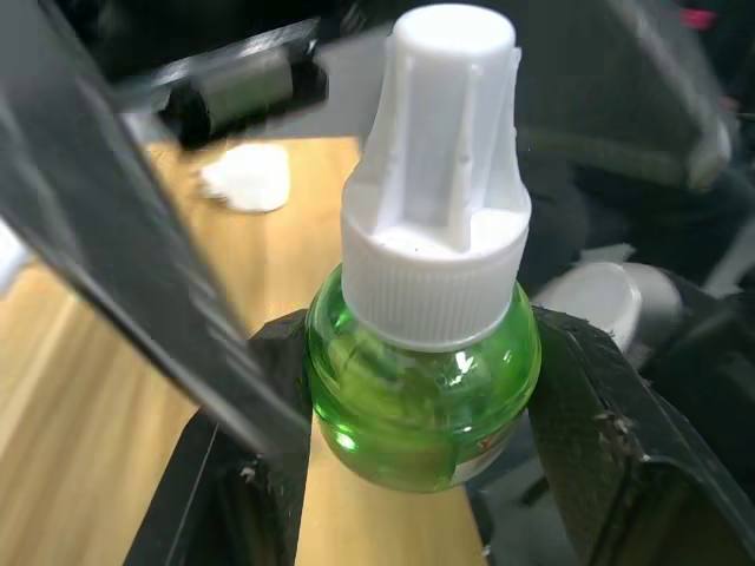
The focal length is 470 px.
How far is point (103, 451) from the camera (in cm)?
25.3
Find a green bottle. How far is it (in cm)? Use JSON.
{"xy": [422, 342], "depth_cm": 6.2}
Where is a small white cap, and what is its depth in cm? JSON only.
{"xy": [437, 209], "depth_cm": 5.6}
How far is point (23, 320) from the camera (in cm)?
32.2
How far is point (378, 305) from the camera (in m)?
0.063
